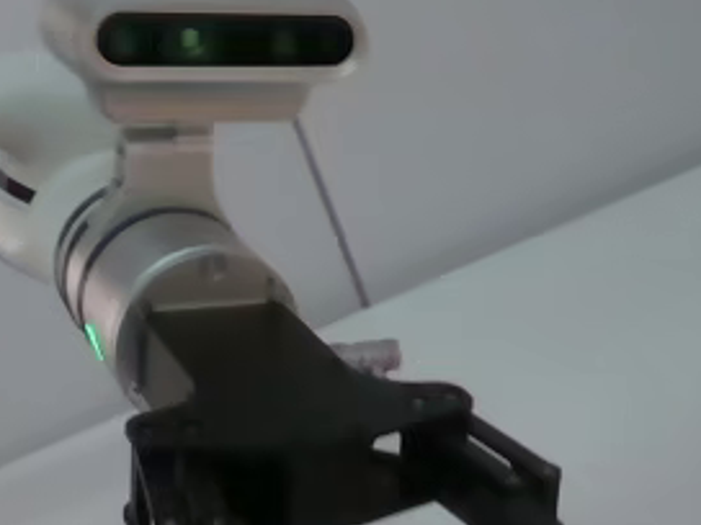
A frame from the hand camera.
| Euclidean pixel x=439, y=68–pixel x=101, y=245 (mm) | 468 |
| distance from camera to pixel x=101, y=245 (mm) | 502 |
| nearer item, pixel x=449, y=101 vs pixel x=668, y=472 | pixel x=668, y=472 |
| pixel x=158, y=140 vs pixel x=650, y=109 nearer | pixel x=158, y=140 |
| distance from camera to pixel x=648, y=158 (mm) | 981 |
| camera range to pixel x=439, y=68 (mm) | 937 |
